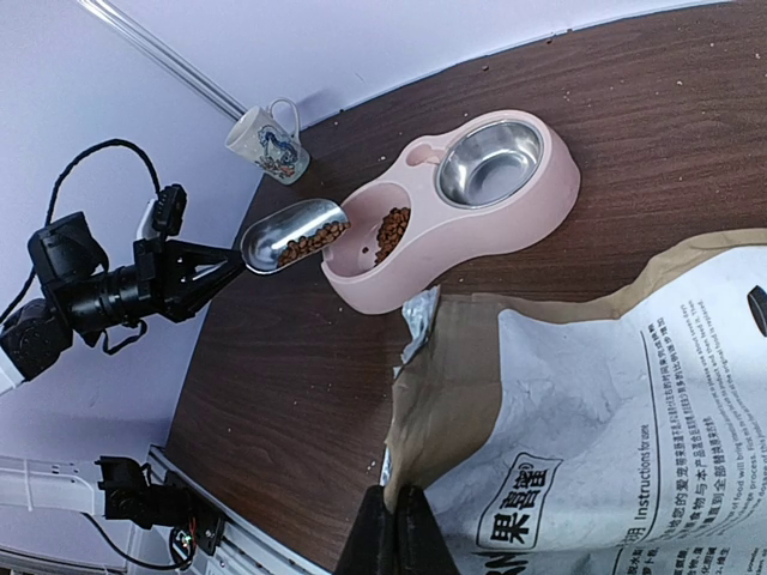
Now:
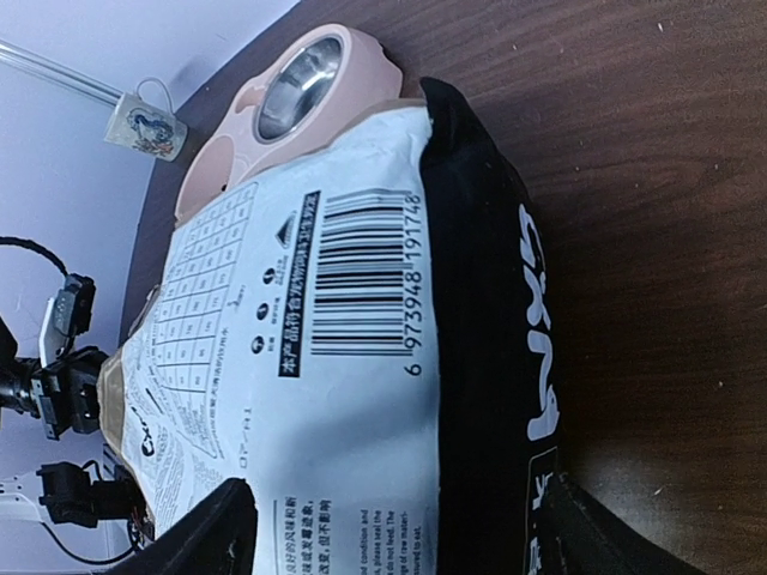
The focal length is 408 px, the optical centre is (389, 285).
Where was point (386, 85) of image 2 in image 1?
[571, 184]
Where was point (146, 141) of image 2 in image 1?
[270, 160]
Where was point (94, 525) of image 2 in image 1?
[148, 526]
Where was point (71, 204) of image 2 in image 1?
hidden
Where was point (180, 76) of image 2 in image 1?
[305, 102]
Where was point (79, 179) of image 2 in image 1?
[182, 177]
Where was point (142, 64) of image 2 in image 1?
[270, 81]
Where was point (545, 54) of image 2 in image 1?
[705, 191]
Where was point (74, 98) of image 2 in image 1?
[191, 96]
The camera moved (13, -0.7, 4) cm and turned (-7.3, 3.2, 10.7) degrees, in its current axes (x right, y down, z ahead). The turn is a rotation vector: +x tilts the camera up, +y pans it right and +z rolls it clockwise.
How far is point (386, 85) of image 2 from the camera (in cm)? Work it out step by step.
Match in image 1: (571, 184)
Lens distortion: too large to triangulate
Depth by eye ≈ 30.3 cm
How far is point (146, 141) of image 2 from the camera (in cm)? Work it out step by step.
Match in image 1: (270, 160)
Lens distortion: too large to triangulate
Depth by eye ≈ 58.5 cm
